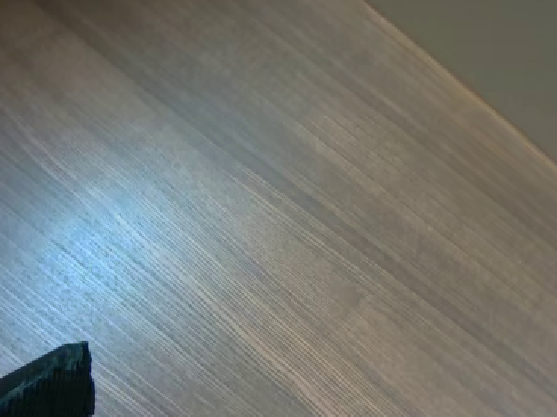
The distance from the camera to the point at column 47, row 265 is 39.0 centimeters.
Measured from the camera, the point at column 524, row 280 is 46.4 centimeters away.
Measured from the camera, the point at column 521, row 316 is 44.8 centimeters away.
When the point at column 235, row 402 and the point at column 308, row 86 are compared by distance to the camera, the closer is the point at column 235, row 402.
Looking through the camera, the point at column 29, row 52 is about 45.8 centimeters away.
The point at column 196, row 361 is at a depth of 38.2 centimeters.
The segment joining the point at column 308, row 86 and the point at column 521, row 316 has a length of 31.0 centimeters.
